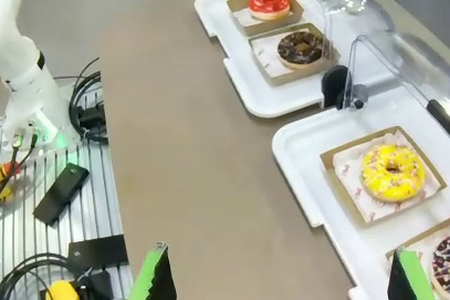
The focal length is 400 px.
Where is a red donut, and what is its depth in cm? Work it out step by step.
Location: (270, 4)
Endpoints: (250, 4), (290, 4)
Apparent size = 290 - 250 = 40 px
Physical size ≈ 8.9 cm
Depth = focal length * physical size / apparent size = 400 * 8.9 / 40 = 89.0 cm
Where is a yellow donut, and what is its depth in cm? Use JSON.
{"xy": [393, 168], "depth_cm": 56.5}
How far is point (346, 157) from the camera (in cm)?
59.1
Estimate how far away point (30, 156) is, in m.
0.862
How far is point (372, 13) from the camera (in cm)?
57.6
